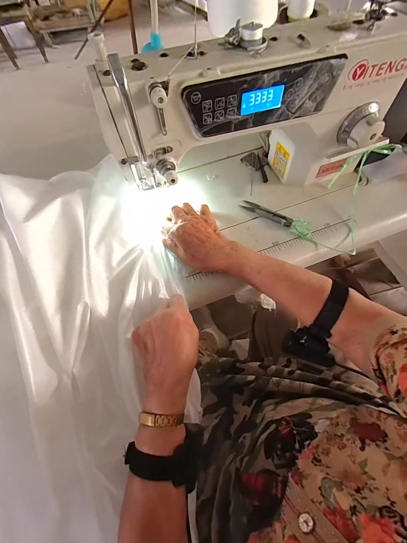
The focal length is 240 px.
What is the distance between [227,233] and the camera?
16.59 inches

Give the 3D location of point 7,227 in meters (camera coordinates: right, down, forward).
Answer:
(-0.254, -0.058, 0.315)

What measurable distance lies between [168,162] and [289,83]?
0.18 meters

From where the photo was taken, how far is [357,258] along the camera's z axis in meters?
0.97

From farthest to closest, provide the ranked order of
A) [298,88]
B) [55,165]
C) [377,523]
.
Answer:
[55,165] > [298,88] > [377,523]

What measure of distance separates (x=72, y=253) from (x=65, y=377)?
6.45 inches

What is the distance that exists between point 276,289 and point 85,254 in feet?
0.87

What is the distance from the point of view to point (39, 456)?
28.7 cm

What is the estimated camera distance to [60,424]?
11.75 inches

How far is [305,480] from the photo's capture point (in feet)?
0.78

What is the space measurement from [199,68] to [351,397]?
0.49m

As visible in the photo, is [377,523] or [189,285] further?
[189,285]

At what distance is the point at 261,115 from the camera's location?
31.7cm

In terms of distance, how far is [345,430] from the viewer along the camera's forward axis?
0.27 meters

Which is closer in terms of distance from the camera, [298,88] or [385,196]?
[298,88]

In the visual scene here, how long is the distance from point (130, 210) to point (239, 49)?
0.27 meters

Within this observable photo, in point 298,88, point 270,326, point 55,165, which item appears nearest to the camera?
point 298,88

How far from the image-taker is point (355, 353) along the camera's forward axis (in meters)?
0.30

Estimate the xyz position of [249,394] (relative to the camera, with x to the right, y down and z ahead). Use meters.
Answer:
(0.086, 0.228, 0.451)

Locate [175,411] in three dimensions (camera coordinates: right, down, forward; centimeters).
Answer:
(-3.1, 15.7, 27.3)

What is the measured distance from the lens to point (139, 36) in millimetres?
1595

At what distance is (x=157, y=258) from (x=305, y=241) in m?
0.24

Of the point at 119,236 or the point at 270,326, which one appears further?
the point at 270,326
